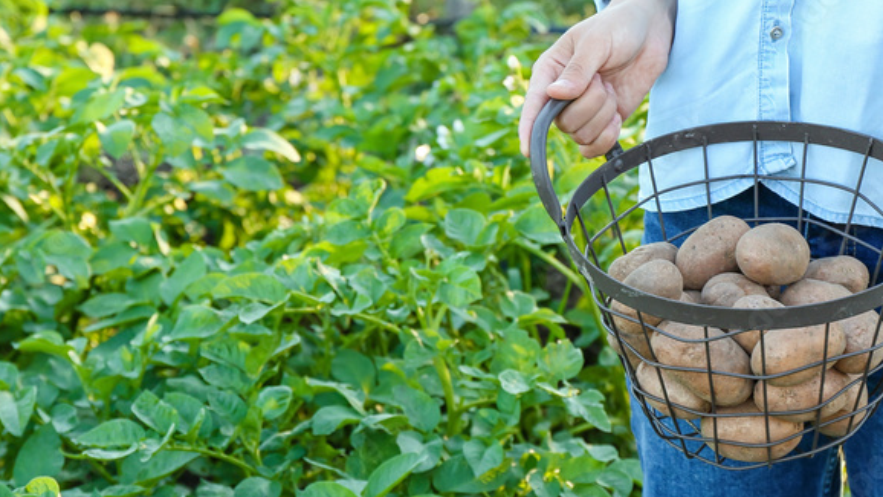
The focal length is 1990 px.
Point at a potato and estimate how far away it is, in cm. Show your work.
Location: (703, 361)
Opposite edges: (657, 331), (750, 393)
Size in the image = √((750 - 657)² + (393 - 331)²) = 112 px
Actual size ≈ 8.2 cm
Depth = focal length × actual size / size in the image = 1990 × 8.2 / 112 = 145.7 cm
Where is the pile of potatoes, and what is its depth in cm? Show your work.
Location: (749, 360)
Opposite edges: (608, 268), (865, 399)
Size in the image = √((865 - 608)² + (399 - 268)²) = 288 px
Actual size ≈ 21.3 cm
Depth = focal length × actual size / size in the image = 1990 × 21.3 / 288 = 147.2 cm
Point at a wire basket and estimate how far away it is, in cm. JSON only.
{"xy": [717, 335], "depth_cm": 146.1}
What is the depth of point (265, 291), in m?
1.931
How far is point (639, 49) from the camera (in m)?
1.620
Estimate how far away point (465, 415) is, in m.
1.977
